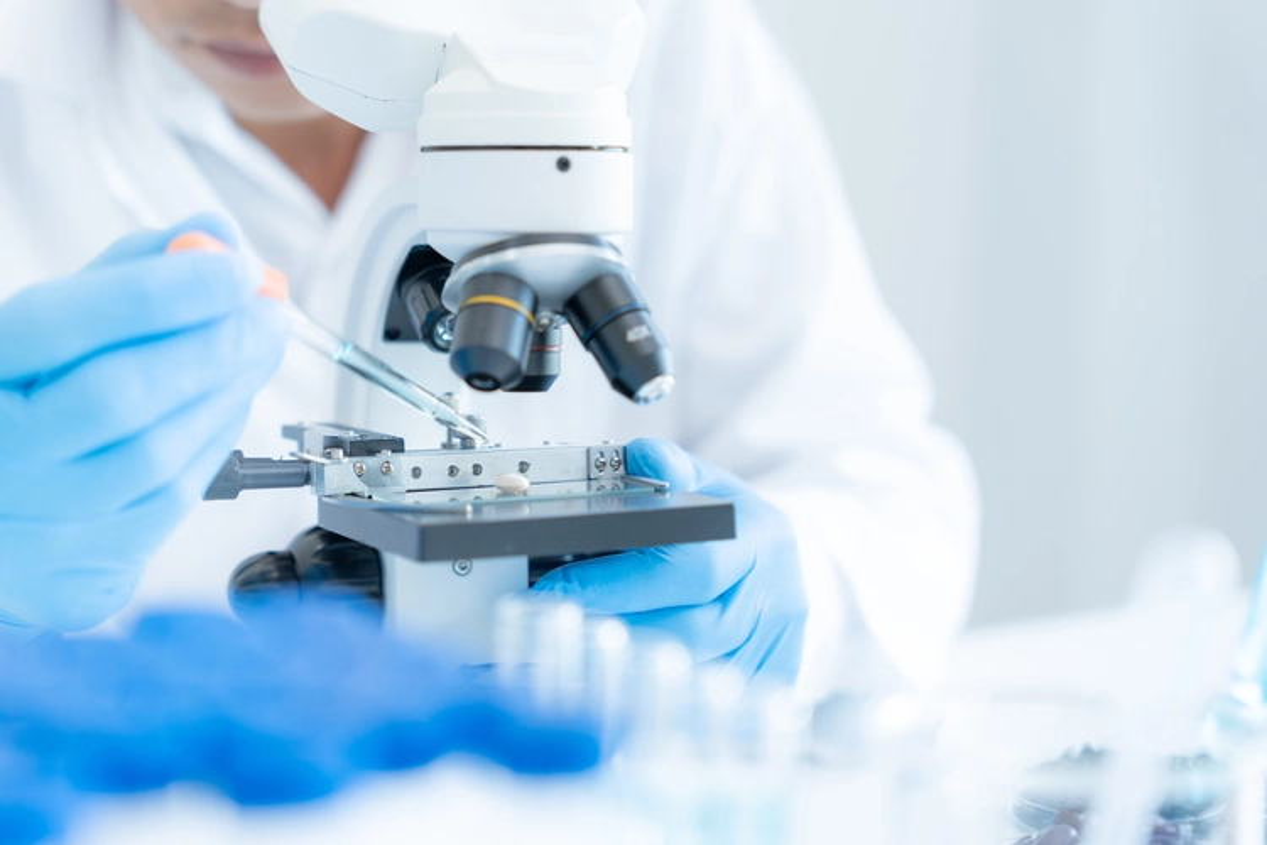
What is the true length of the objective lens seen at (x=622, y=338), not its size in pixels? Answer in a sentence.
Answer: The longest visible dimension of the objective lens seen at (x=622, y=338) is 3.8 centimeters.
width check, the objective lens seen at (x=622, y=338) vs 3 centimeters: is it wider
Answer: nope
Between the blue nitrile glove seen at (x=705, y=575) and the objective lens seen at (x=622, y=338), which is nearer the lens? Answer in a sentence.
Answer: Out of the objective lens seen at (x=622, y=338) and the blue nitrile glove seen at (x=705, y=575), closest to the camera is the objective lens.
